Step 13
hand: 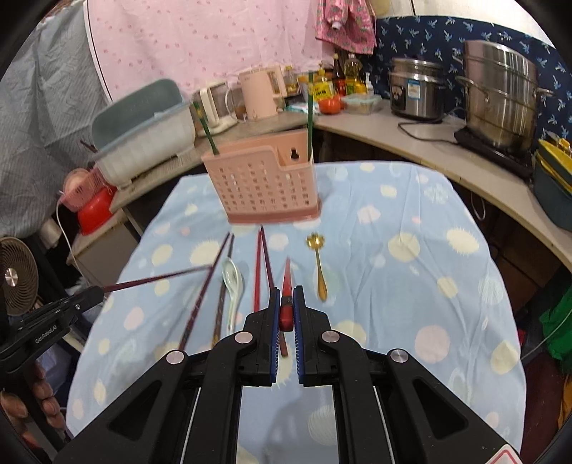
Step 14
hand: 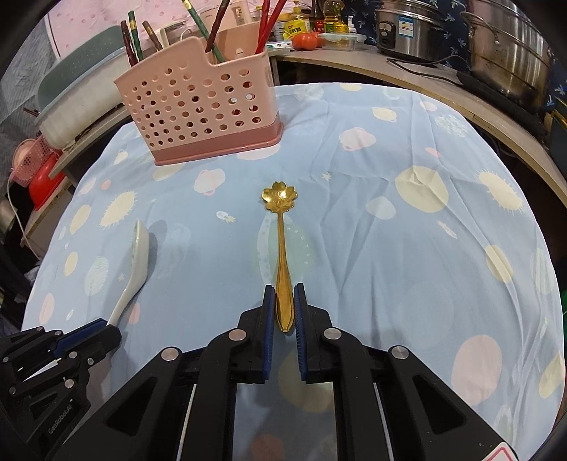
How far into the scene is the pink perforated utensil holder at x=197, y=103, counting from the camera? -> 18.7 cm
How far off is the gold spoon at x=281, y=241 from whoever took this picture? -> 15.6 cm
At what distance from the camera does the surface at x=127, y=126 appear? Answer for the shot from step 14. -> 37.7 cm
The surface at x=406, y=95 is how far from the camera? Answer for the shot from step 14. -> 25.5 cm
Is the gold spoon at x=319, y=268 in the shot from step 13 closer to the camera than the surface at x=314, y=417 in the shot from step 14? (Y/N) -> N
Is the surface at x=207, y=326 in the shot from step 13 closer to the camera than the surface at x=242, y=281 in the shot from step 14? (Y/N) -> N
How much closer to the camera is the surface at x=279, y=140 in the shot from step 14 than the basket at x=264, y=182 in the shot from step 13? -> 12.2 cm
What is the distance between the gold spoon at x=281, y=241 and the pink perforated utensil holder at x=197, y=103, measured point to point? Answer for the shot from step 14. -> 17.4 cm
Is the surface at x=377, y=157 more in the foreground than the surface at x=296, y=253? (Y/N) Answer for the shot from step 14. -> N
